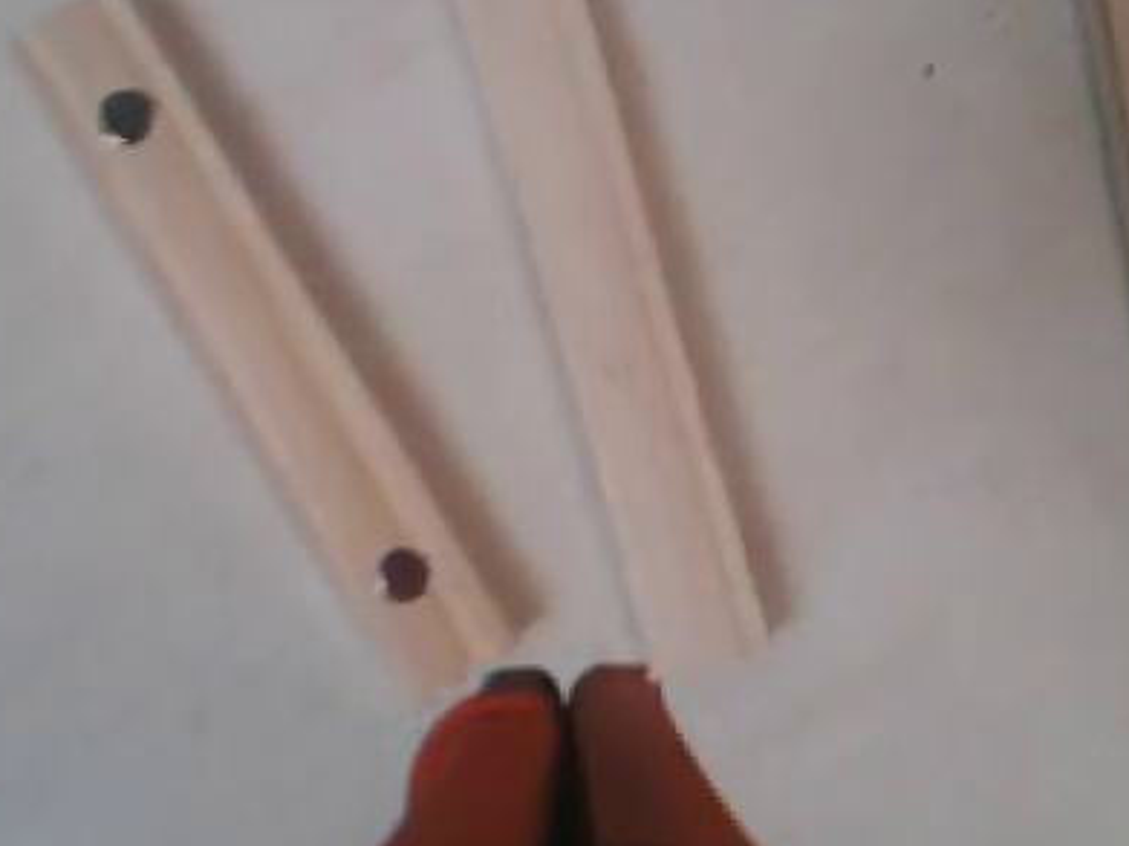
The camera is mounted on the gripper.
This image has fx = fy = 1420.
1. Please report the distance between the lens and the wooden stick seen at (x=102, y=73). (in millimetres) Answer in JSON.
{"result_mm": 202}
2. Ignore everything else; how wide is the wooden stick seen at (x=102, y=73) (millimetres)? Answer in JSON.
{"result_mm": 17}
3. Next: overall length of the wooden stick seen at (x=102, y=73). (in millimetres) Answer in JSON.
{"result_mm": 110}
